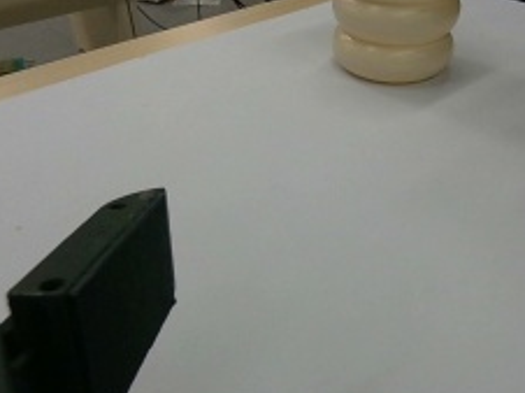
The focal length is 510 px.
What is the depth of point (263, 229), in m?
0.277
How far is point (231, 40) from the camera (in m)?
0.487
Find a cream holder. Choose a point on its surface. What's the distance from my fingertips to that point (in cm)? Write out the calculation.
Where the fingertips would meet: at (361, 215), depth ~ 11.4 cm
Cream holder: at (396, 3), depth ~ 37.0 cm
Forward = object depth - fingertip depth = 37.0 - 11.4 = 25.6 cm
Right of the fingertips ~ 4.8 cm
Down from the fingertips ~ -13.8 cm
Distance = sqrt(forward**2 + right**2 + down**2) = sqrt(25.6**2 + 4.8**2 + (-13.8)**2) = 29.5 cm
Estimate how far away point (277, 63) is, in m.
0.446
